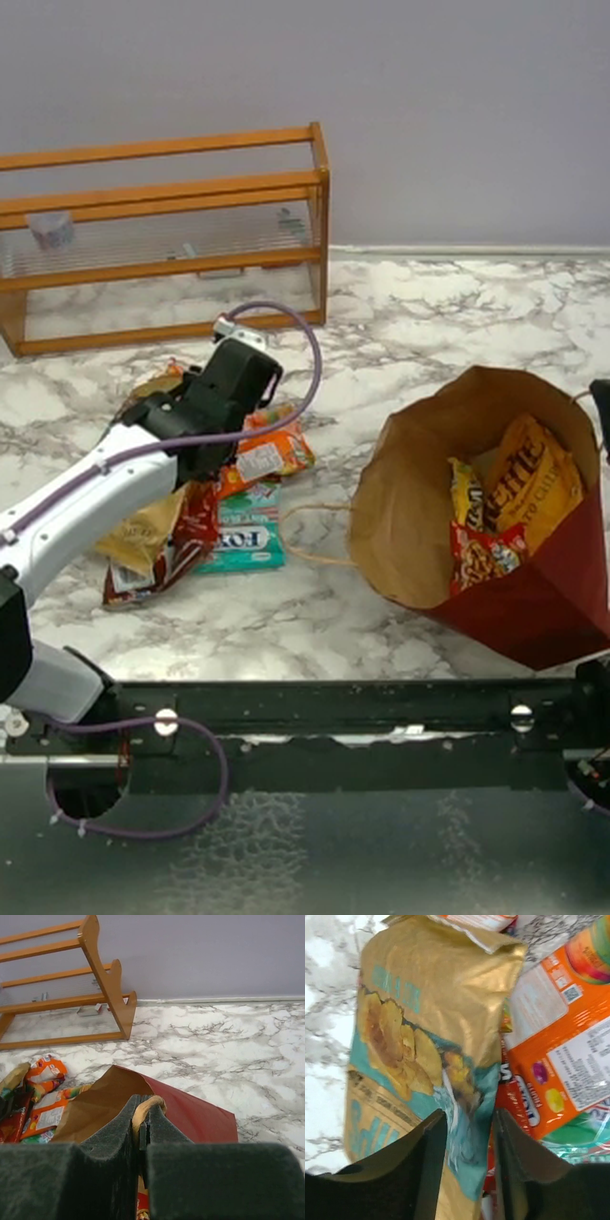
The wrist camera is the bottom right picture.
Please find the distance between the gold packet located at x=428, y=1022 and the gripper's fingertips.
2.5 inches
